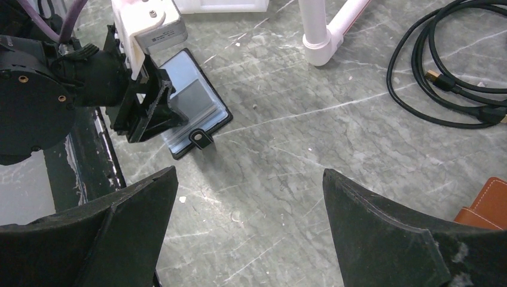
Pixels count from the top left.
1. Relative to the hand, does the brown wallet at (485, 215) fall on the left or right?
right
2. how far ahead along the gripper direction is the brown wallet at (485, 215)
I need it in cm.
2.1 cm
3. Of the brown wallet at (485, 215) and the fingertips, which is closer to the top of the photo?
the fingertips
